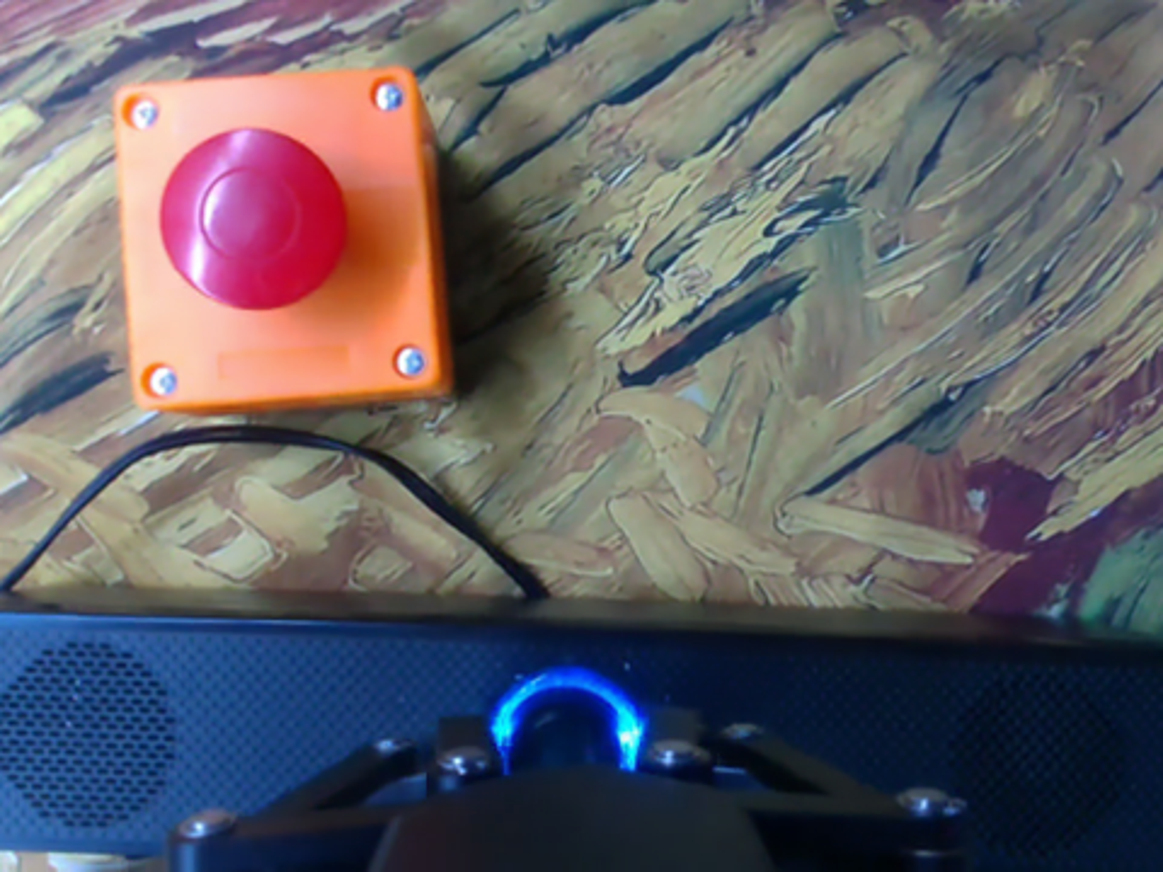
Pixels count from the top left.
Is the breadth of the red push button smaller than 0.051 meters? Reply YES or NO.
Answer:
YES.
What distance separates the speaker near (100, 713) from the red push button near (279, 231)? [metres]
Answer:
Straight line: 0.126 meters.
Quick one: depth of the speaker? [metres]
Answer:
0.265 meters, roughly.
